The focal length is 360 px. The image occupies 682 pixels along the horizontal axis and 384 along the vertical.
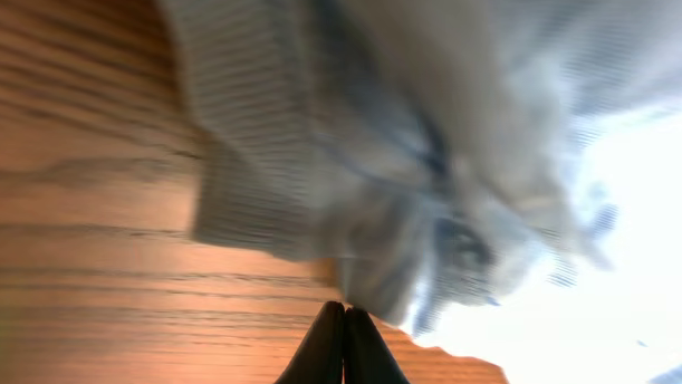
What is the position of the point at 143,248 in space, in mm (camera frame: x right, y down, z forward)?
(-46, 13, 84)

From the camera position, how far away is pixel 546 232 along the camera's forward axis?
9.1 cm

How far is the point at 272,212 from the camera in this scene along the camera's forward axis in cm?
8.1

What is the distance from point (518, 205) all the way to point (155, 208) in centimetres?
8.2

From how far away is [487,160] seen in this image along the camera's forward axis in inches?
3.02

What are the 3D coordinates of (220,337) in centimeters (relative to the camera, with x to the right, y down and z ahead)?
(-3.7, 4.5, 11.3)

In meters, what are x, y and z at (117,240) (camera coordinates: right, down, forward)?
(-0.050, 0.011, 0.082)

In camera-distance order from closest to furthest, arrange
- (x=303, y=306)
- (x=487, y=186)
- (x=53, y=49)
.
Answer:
(x=53, y=49), (x=487, y=186), (x=303, y=306)

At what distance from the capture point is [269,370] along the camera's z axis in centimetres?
13.0

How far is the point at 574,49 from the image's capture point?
0.064 meters

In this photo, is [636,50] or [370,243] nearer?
[636,50]

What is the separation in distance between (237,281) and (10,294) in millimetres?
55

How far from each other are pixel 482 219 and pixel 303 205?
43mm

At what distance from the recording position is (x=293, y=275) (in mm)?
95

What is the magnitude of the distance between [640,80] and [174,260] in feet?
0.351

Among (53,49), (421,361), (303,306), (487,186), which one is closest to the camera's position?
(53,49)

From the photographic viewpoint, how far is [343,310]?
0.087m

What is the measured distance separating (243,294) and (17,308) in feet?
0.191

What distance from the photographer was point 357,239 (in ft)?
0.290

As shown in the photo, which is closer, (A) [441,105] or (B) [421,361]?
(A) [441,105]

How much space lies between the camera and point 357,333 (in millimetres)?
73

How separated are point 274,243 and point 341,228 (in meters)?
0.016

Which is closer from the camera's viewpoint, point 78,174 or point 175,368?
point 78,174
